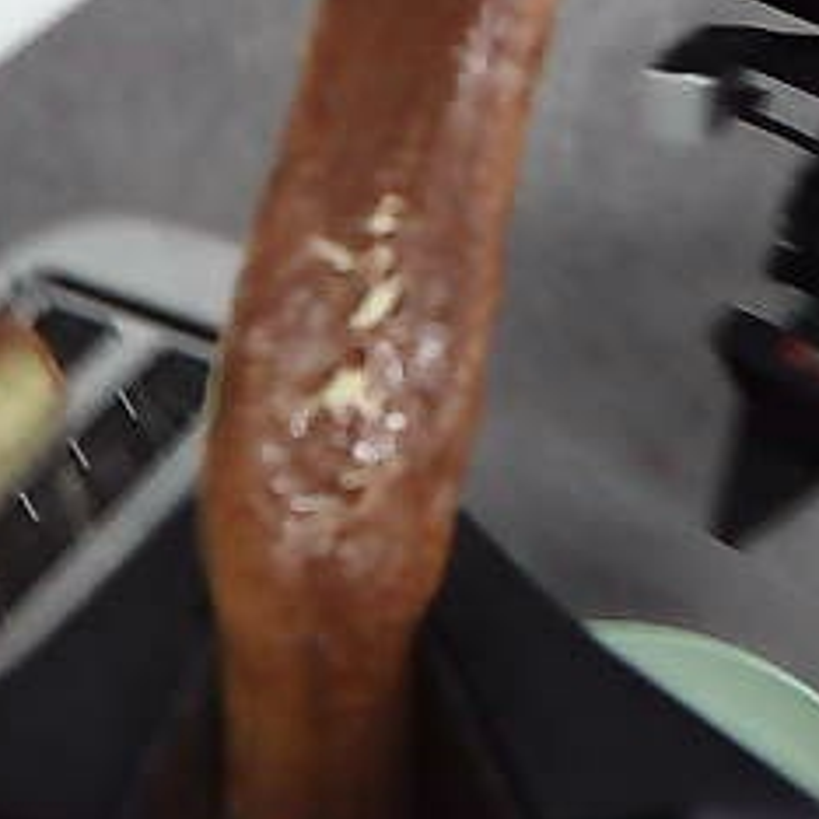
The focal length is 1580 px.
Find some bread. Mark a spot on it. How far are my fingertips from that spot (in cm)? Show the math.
Where the fingertips would meet: pixel (315, 507), depth: about 13.3 cm
Bread: pixel (348, 386), depth: about 9.3 cm
Ahead = object depth - fingertip depth = 9.3 - 13.3 = -4.0 cm
Right of the fingertips: about 0.2 cm
Down from the fingertips: about -1.5 cm
Straight-line distance = sqrt(ahead^2 + right^2 + down^2) = sqrt((-4.0)^2 + 0.2^2 + (-1.5)^2) = 4.3 cm
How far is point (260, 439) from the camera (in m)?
0.093
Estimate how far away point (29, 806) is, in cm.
7.8
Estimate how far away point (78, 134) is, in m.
0.994
